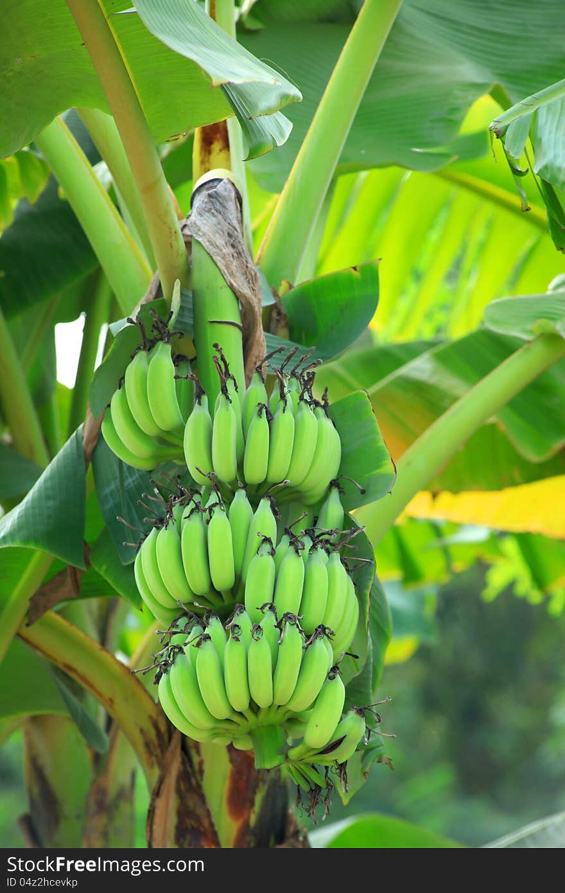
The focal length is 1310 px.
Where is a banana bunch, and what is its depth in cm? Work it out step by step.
Position in the image: (246, 565)
Opposite edges: (141, 543), (354, 588)
Span in the image = sqrt((354 - 141)**2 + (588 - 543)**2) = 218 px
Actual span ~ 24.7 cm
Depth = focal length * actual span / span in the image = 1310 * 24.7 / 218 = 148.4 cm
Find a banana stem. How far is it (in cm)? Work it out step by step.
Position in the image: (96, 214)
Opposite edges: (50, 125), (137, 300)
Span in the image = sqrt((137 - 50)**2 + (300 - 125)**2) = 195 px
Actual span ~ 28.2 cm
Depth = focal length * actual span / span in the image = 1310 * 28.2 / 195 = 189.4 cm
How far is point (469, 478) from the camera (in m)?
2.510
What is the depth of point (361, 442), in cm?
161.5
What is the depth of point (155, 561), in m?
1.516
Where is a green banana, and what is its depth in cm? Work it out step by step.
Position in the image: (199, 439)
Opposite edges: (199, 383), (199, 483)
Span in the image = 483 - 383 = 100 px
Actual span ~ 11.6 cm
Depth = focal length * actual span / span in the image = 1310 * 11.6 / 100 = 152.0 cm
